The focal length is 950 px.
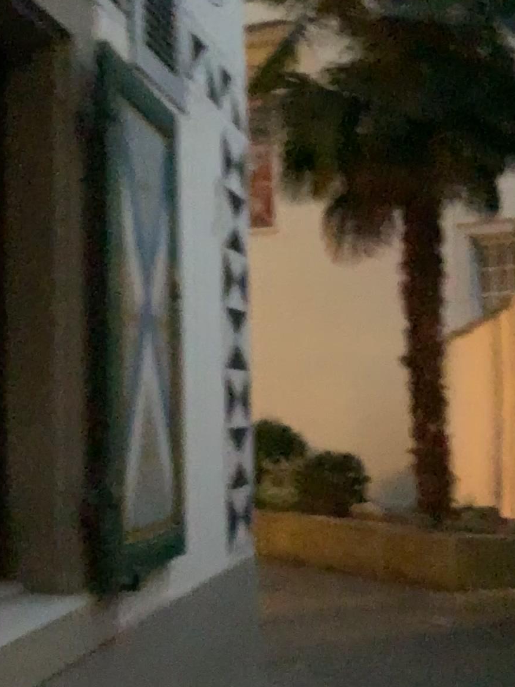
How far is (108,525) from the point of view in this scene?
2.67 metres

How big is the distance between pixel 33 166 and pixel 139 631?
1432 millimetres

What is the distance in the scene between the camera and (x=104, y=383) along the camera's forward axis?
268cm

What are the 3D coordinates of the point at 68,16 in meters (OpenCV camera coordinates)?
(-0.52, -0.90, 2.59)

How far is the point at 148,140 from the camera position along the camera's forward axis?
304 cm

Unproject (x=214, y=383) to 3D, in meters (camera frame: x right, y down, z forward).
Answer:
(-0.18, 0.16, 3.87)

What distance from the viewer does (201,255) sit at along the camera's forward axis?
12.1 ft

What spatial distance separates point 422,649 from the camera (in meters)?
4.91

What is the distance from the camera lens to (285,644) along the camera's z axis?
195 inches

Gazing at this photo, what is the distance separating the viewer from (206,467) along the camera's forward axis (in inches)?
146

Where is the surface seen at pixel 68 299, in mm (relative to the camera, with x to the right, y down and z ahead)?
(-520, -121, 2589)

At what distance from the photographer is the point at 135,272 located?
9.45ft

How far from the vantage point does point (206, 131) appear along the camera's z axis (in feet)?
12.6
